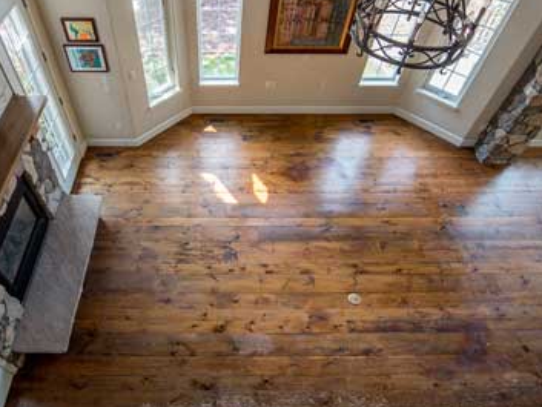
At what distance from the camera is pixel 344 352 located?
3759 millimetres

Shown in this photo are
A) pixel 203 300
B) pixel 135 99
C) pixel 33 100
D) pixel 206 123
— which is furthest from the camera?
pixel 206 123

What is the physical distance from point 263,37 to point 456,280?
383 cm

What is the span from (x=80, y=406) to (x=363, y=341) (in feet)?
8.54

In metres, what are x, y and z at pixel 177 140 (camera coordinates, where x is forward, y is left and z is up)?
(5.38, 1.42, 0.95)

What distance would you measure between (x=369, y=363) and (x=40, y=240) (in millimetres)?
3534

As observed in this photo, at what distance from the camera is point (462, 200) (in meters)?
5.13

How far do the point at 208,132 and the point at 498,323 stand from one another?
4.20 m

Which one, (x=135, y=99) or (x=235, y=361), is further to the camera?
(x=135, y=99)

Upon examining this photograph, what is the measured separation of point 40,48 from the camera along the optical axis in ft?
12.0

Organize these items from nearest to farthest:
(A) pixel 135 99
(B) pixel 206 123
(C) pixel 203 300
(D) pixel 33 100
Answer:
(D) pixel 33 100, (C) pixel 203 300, (A) pixel 135 99, (B) pixel 206 123

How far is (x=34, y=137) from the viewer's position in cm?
345

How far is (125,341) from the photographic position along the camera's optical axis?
3555mm

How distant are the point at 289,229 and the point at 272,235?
0.23 metres

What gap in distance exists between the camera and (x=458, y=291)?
430 centimetres

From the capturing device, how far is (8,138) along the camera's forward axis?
2.92 metres

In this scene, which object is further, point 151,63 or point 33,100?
point 151,63

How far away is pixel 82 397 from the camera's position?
10.6 feet

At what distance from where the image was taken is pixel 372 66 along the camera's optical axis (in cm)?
575

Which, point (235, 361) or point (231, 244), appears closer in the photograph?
point (235, 361)

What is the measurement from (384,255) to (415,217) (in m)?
0.77

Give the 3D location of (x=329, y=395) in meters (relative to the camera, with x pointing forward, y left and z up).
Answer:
(3.51, -0.48, -1.65)

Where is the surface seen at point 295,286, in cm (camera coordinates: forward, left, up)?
(412, -23, -86)
